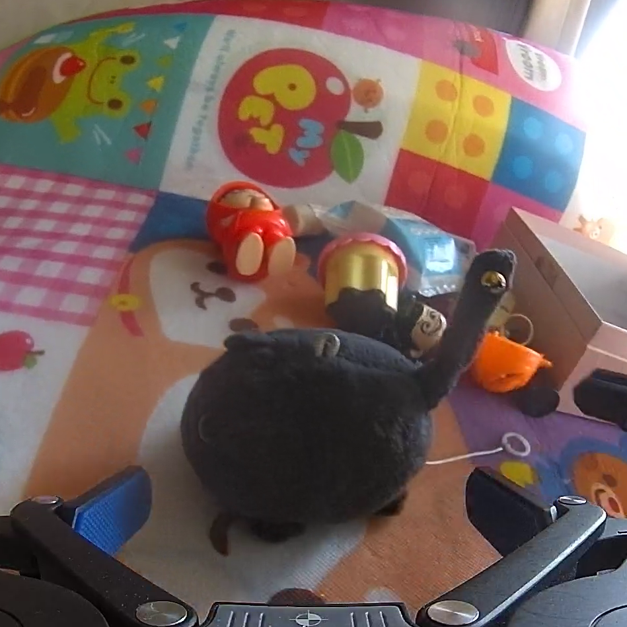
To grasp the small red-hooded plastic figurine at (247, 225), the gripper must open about 1.7 inches.
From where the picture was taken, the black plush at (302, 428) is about 6.0 inches away.
